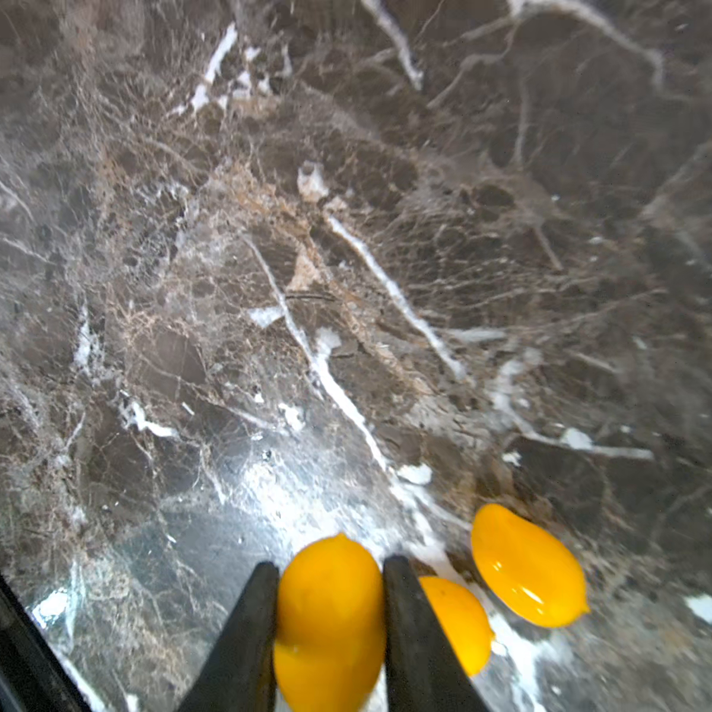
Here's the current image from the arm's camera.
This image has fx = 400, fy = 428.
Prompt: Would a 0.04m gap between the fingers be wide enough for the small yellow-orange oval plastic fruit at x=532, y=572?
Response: Yes

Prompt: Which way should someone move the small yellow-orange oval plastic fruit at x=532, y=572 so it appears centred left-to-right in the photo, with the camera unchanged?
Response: left

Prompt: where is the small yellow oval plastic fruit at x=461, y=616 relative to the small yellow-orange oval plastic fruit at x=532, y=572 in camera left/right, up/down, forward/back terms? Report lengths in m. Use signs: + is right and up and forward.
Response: (-0.021, -0.016, 0.005)

